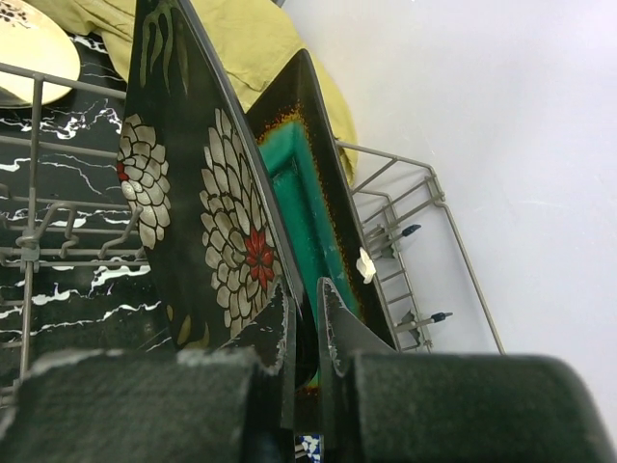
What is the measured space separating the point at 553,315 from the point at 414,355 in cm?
37.4

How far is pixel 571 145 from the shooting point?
0.321 metres

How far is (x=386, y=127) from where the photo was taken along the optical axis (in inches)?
18.88

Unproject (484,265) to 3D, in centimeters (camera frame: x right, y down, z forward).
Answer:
(17.6, 3.1, 38.5)

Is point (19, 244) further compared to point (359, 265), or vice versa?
point (19, 244)

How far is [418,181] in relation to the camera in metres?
0.444

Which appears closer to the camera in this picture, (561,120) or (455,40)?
(561,120)

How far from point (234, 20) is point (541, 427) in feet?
1.886

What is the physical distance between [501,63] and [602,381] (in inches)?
16.10

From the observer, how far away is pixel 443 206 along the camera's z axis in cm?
41.7

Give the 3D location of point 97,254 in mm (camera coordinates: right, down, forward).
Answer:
(-198, 17, 346)

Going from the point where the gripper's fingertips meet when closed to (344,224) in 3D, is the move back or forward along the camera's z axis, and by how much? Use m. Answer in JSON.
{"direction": "forward", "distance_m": 0.048}

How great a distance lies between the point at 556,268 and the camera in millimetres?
335

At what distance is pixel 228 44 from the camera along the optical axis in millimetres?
492

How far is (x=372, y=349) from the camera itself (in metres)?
0.079

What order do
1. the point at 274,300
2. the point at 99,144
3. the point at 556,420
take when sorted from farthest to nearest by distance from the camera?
the point at 99,144
the point at 274,300
the point at 556,420

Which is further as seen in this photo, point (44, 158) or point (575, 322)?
point (44, 158)

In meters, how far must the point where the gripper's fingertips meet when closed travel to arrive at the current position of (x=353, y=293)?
0.050

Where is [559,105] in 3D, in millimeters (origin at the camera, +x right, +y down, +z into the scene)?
(217, -114, 327)

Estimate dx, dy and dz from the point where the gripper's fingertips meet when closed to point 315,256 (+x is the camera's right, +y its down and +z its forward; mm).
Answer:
(4, -7, 73)

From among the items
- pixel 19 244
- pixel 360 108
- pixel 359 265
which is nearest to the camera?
pixel 359 265

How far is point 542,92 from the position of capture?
1.104 ft

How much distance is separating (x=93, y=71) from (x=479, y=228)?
0.462m

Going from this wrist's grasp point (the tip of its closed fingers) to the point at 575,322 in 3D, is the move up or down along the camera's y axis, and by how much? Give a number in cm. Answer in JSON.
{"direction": "down", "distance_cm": 5.6}

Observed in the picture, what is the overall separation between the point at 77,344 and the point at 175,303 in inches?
4.51

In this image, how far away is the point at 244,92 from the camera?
1.630 feet

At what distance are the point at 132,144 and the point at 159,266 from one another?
0.288 feet
